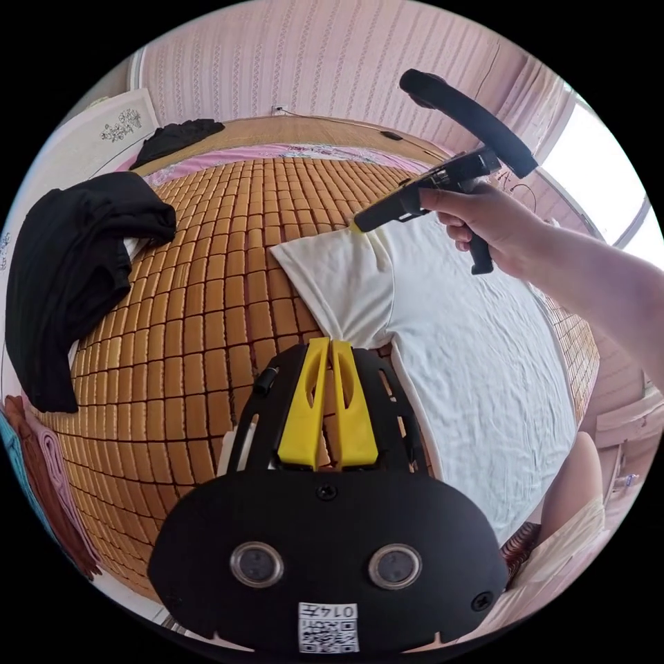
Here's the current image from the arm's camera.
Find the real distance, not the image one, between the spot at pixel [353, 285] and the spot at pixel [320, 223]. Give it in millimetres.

120 mm.

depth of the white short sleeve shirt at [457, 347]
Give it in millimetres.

208 mm.

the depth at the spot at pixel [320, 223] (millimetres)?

249 mm.

